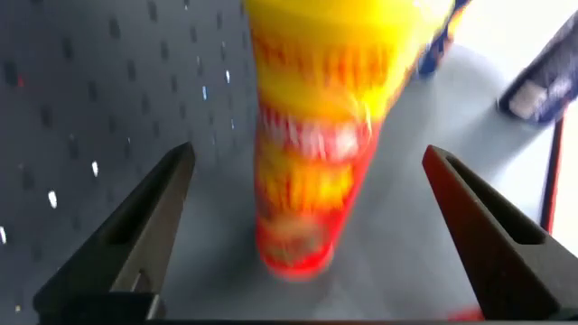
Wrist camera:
Say the depth of point column 481, row 227.
Answer: About 87 mm
Say the depth of point column 501, row 283.
Answer: About 79 mm
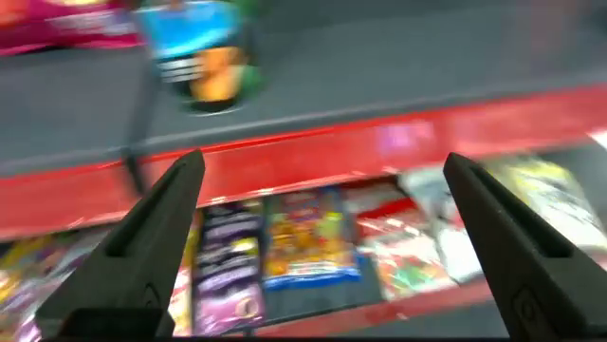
Say the depth of point column 146, row 230.
Answer: About 85 mm
Say the depth of point column 406, row 256.
Answer: About 546 mm
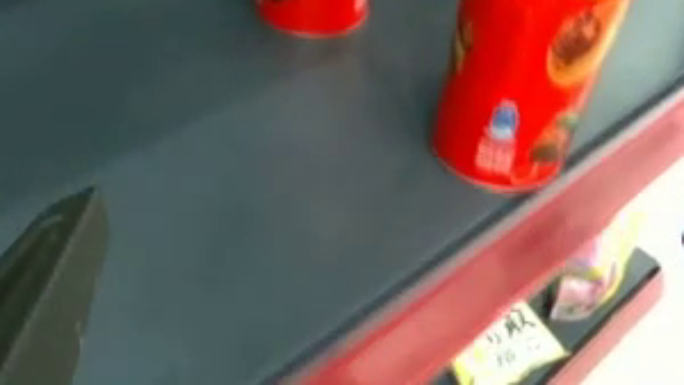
Say the depth of point column 258, row 263.
Answer: About 303 mm
Say the depth of point column 413, row 124.
Answer: About 378 mm
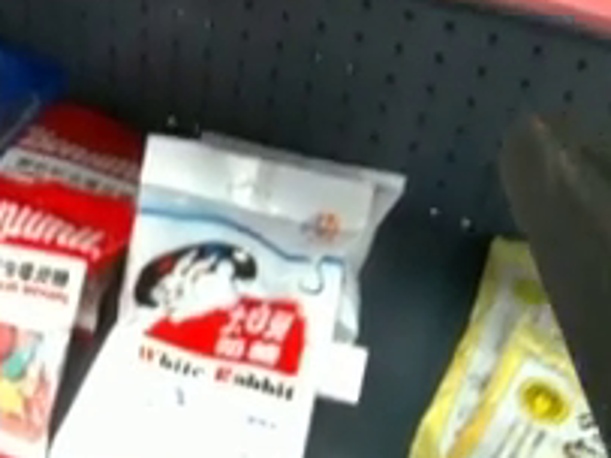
Say the depth of point column 480, row 408.
Answer: About 602 mm
Say the depth of point column 61, row 67.
Answer: About 744 mm
